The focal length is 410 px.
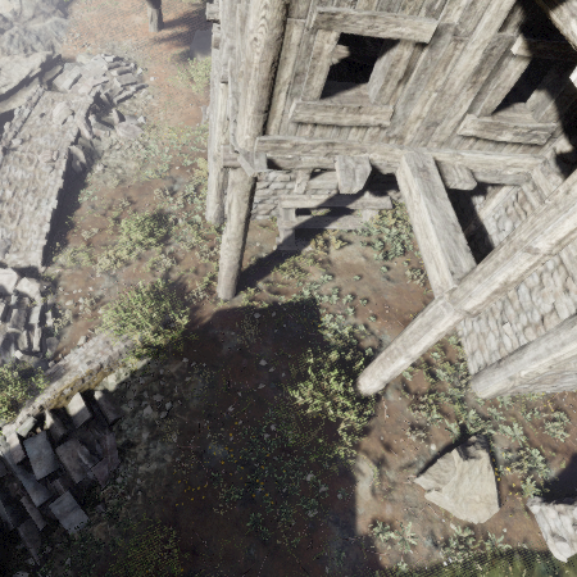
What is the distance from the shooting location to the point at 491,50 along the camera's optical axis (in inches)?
184

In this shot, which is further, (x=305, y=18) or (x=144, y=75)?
(x=144, y=75)

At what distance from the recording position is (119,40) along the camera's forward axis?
15996 millimetres

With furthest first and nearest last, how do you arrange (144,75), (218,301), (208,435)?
(144,75) > (218,301) > (208,435)

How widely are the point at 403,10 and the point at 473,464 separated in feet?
22.1

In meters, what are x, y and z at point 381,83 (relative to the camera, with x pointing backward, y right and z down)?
(-4.96, 1.15, -2.55)

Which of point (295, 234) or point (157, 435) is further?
point (295, 234)

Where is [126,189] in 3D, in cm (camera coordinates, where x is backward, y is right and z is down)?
(-1120, -457, -281)

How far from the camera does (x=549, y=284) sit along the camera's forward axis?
21.0 feet

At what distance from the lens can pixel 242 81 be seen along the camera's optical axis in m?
4.92

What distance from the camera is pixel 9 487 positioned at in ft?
23.6

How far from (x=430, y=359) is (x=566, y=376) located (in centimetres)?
223

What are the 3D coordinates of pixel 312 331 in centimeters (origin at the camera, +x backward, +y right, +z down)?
(-870, 48, 87)

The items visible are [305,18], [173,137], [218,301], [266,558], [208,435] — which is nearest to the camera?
[305,18]

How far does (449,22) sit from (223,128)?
4.61 metres

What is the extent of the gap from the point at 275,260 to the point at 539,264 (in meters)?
6.37

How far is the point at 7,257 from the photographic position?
9689 millimetres

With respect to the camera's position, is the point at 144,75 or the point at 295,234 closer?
the point at 295,234

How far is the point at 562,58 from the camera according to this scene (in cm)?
478

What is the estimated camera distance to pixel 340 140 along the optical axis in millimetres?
5724

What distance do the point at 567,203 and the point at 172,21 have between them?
61.8ft

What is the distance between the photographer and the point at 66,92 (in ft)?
44.6

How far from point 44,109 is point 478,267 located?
13.7 m
